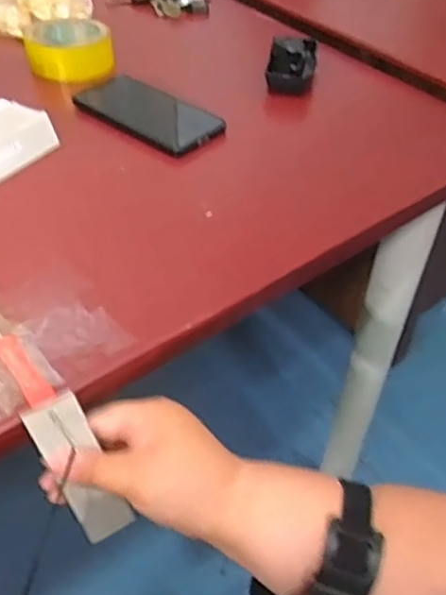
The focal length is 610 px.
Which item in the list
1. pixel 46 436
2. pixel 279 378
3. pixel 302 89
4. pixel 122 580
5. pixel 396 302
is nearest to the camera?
pixel 46 436

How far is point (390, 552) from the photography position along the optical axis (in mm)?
375

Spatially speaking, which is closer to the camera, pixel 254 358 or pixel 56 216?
pixel 56 216

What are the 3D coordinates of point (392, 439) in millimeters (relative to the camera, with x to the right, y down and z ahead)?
(334, 278, 1203)

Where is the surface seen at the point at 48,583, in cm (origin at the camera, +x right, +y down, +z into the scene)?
(-26.8, 44.1, 100.0)

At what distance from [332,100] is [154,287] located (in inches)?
14.39

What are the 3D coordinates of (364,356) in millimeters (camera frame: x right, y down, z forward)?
(196, 81, 842)

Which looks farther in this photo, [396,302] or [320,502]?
[396,302]

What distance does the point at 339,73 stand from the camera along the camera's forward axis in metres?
0.707

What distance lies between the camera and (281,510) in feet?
1.295

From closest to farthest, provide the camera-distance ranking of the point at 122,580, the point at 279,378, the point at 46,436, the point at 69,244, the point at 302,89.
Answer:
the point at 46,436
the point at 69,244
the point at 302,89
the point at 122,580
the point at 279,378

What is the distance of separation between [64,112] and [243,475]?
1.489 ft

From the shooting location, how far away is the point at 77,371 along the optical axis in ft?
1.361

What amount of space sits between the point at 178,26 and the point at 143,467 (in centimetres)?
67.2

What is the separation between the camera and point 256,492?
1.319 feet

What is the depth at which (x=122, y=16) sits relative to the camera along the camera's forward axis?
0.885 meters

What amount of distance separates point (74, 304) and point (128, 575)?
2.346 feet

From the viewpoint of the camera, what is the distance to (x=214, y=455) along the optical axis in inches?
16.25

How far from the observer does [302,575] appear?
378 mm

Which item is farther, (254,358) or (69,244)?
(254,358)

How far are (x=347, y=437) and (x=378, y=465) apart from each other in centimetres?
19.9

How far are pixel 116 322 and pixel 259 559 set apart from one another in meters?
0.182

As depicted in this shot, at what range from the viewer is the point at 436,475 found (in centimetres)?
125.5
